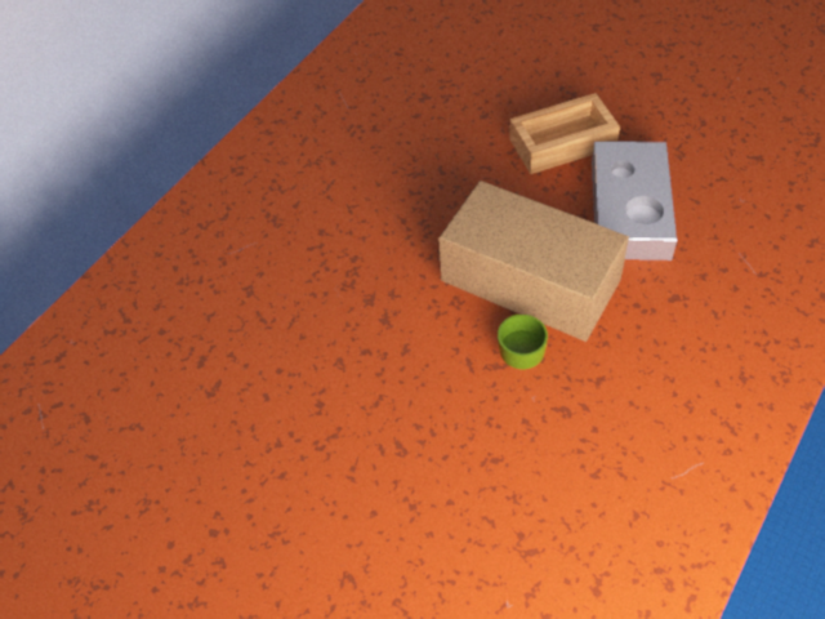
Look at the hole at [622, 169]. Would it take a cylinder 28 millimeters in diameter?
no

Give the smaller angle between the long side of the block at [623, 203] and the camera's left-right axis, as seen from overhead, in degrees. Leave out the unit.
85

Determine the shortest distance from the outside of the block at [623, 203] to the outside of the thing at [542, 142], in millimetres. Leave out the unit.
7

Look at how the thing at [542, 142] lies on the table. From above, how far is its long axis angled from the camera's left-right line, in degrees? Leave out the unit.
20

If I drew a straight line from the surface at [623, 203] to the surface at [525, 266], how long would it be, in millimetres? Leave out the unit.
112

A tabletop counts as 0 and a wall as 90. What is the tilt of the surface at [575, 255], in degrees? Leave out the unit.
0

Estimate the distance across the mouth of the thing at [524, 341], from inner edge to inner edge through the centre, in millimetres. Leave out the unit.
31

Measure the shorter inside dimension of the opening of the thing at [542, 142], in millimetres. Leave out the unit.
29

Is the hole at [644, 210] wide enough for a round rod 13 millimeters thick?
yes

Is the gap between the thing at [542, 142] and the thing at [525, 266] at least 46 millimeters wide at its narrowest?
yes

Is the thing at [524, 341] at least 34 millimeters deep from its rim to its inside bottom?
no

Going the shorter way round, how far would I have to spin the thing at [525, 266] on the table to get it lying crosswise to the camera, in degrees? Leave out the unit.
30

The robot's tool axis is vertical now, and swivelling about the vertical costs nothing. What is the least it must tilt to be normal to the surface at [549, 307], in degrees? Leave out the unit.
90

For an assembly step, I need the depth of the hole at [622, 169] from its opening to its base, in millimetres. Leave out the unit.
8

